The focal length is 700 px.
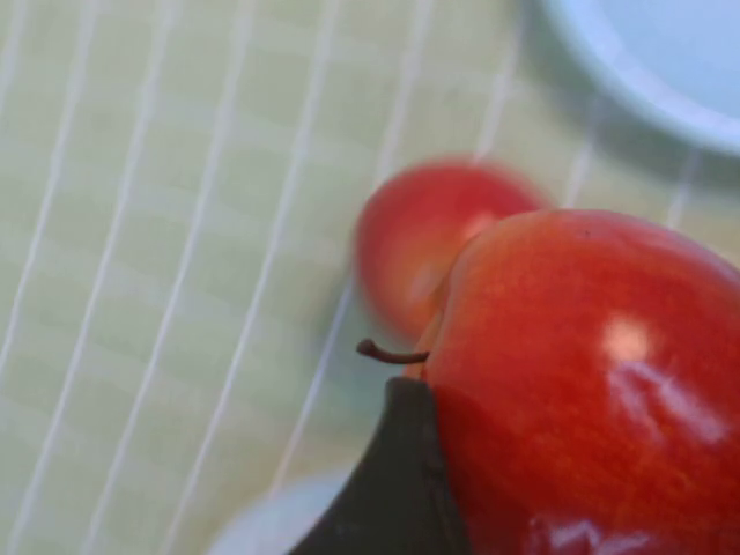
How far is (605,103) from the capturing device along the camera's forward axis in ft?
0.920

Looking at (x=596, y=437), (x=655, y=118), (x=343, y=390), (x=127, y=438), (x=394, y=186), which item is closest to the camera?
(x=596, y=437)

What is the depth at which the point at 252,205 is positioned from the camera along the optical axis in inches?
12.67

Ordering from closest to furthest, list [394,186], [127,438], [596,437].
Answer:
[596,437] < [394,186] < [127,438]

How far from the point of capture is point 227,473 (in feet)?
1.083

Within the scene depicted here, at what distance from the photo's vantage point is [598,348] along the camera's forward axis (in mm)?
93

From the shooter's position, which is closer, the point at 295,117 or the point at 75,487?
the point at 295,117

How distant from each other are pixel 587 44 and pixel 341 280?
140mm

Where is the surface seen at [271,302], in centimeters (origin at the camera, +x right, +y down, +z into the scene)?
(-4.4, 0.7, 32.1)

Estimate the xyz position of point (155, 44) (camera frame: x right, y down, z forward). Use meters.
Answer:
(-0.099, -0.115, 0.332)

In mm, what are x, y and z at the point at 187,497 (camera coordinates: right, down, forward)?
(-85, 101, 336)

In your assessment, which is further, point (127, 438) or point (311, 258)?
point (127, 438)

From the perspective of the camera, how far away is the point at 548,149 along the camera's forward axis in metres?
0.287

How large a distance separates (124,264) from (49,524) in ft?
0.456

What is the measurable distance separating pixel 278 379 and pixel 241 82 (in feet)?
0.452

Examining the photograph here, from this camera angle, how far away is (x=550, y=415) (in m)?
0.091

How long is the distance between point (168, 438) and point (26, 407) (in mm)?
80

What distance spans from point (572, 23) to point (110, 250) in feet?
0.762

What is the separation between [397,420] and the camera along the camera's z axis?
94 mm

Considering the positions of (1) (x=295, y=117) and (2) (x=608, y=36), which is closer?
(2) (x=608, y=36)

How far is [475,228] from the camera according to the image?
225mm

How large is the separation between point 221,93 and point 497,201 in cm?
15.6

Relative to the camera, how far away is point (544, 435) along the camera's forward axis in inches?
3.57
